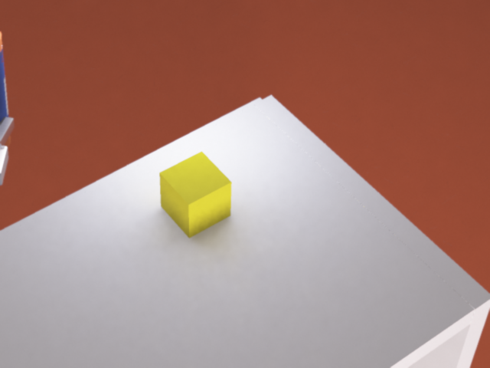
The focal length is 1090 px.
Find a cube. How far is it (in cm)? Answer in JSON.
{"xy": [195, 194], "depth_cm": 74.5}
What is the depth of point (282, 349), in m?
0.707
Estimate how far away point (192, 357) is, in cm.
70.1
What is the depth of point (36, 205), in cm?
248.8
